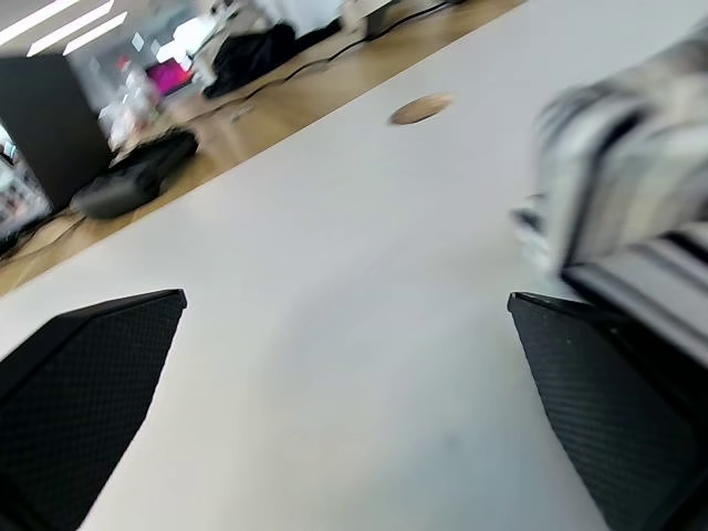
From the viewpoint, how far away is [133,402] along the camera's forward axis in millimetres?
76

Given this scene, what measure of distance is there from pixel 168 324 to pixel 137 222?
32.5 cm

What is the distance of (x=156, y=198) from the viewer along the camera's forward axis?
403mm

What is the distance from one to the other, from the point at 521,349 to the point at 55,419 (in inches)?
4.36

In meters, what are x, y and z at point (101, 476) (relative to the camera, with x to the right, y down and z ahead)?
(-0.050, 0.038, 0.065)

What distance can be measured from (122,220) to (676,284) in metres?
0.471

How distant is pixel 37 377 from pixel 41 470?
14mm

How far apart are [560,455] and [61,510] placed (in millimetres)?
102

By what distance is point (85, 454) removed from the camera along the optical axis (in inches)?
2.41

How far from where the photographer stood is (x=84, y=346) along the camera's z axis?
0.205 ft

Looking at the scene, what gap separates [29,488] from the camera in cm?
4.8

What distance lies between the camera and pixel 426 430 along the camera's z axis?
0.098m

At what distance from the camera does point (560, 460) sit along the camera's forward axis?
81 mm

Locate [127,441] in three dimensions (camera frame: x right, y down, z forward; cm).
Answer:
(-5.0, 3.5, 7.4)

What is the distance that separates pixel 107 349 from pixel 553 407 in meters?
0.100

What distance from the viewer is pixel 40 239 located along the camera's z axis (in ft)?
1.521

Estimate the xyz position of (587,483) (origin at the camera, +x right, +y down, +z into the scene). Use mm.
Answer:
(51, 44, 74)

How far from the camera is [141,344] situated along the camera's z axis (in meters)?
0.080
